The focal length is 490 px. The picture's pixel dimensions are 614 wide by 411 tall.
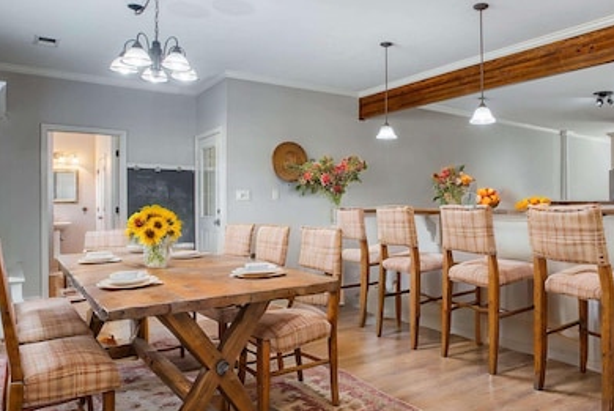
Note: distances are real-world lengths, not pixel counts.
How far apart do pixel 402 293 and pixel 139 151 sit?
145 inches

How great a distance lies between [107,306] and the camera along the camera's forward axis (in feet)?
6.14

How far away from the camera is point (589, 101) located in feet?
20.1

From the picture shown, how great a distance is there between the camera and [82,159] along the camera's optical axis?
8140 millimetres

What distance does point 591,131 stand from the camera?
27.5 ft

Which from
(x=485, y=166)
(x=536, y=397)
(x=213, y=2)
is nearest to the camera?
(x=536, y=397)

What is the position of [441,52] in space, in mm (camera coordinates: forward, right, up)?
(4598, 1311, 1468)

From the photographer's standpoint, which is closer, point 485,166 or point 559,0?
point 559,0

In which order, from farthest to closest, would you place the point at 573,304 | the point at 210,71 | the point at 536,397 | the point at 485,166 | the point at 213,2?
the point at 485,166
the point at 210,71
the point at 213,2
the point at 573,304
the point at 536,397

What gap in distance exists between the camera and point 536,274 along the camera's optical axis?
2.55m

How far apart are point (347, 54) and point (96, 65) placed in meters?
2.57

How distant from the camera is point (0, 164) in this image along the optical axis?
17.9 feet

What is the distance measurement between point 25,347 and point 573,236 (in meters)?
2.55

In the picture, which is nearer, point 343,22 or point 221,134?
point 343,22

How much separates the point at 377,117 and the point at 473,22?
8.07 feet

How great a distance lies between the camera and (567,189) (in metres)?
8.60

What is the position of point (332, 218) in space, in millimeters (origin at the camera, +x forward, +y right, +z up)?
(5534, 323, -145)

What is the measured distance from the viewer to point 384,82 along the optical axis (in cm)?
571

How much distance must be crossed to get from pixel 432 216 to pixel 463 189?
33.9 inches

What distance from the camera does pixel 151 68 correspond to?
3.29m

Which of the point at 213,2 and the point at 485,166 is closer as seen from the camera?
the point at 213,2

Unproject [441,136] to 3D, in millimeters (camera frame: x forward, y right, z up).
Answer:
(6934, 1984, 1009)

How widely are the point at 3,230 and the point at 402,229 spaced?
4142mm
